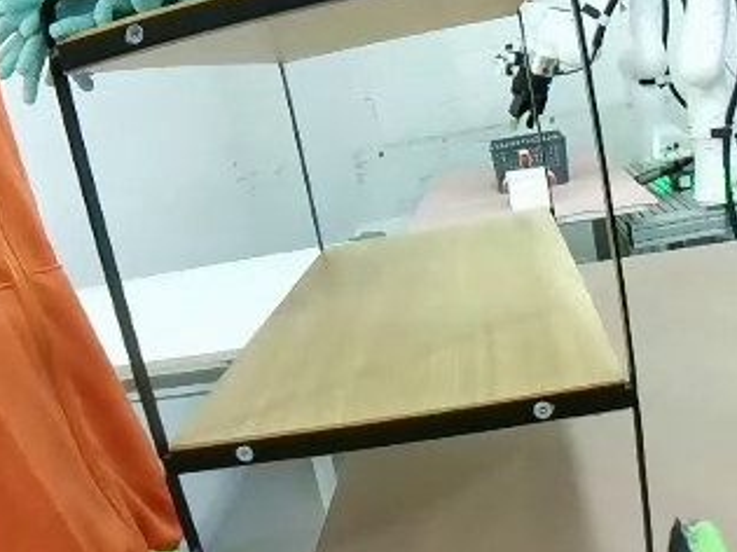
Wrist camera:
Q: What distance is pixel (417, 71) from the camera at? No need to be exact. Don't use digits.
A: three hundred fifty-seven centimetres
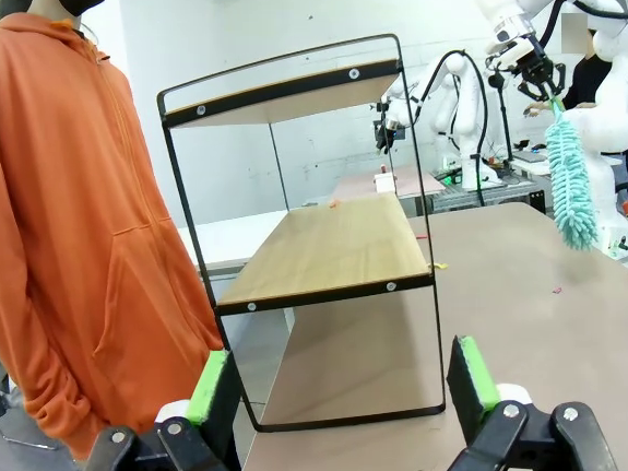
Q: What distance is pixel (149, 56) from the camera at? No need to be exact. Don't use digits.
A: two hundred seven centimetres
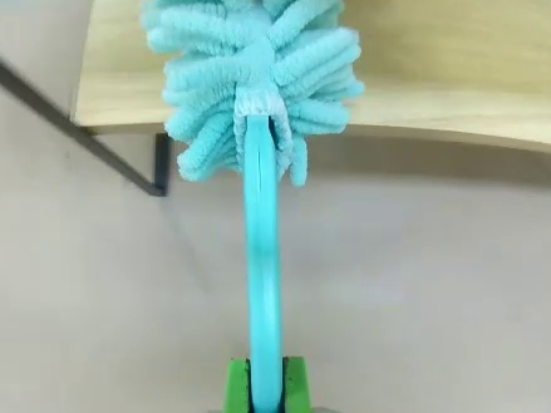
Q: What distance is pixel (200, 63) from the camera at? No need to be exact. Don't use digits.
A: thirteen centimetres
